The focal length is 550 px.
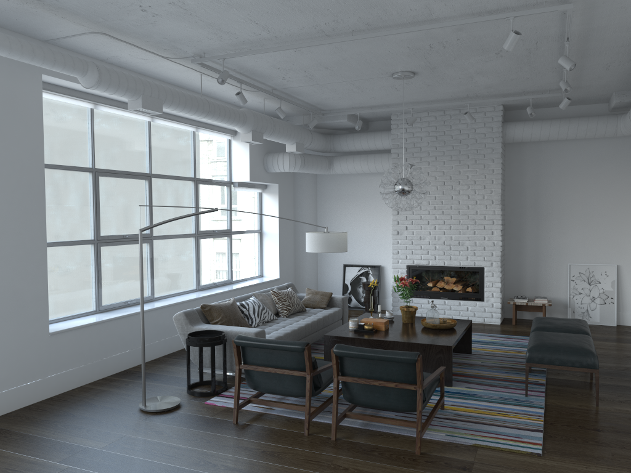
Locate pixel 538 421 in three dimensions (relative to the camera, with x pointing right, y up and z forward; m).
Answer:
(1.75, -1.45, 4.29)

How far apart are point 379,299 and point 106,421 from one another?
5607 mm

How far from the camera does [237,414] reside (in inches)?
171

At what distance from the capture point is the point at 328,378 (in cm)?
459

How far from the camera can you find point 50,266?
18.2 metres

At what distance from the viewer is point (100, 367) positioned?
554cm

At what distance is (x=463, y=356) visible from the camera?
20.4 feet

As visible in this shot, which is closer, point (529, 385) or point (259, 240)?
point (529, 385)

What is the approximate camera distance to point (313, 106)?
795cm

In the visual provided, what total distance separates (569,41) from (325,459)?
4005 mm

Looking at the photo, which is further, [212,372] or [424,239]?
[424,239]

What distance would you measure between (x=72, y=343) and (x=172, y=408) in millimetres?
1340

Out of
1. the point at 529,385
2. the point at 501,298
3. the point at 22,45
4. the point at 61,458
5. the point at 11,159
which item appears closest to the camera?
the point at 61,458

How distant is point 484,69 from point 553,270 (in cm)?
371

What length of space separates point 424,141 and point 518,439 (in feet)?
17.5

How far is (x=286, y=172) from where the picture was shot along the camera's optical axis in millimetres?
9383

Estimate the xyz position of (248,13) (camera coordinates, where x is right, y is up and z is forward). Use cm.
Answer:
(-52, 174, 426)

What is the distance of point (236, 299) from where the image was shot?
6403 millimetres

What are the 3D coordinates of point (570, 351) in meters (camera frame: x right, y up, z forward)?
(2.22, -1.00, 4.74)

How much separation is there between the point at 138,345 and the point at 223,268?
3499 centimetres

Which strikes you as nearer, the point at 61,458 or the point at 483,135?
the point at 61,458

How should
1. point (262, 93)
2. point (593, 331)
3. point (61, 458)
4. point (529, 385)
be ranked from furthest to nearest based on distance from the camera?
point (593, 331) → point (262, 93) → point (529, 385) → point (61, 458)

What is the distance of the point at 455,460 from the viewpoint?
3.64m
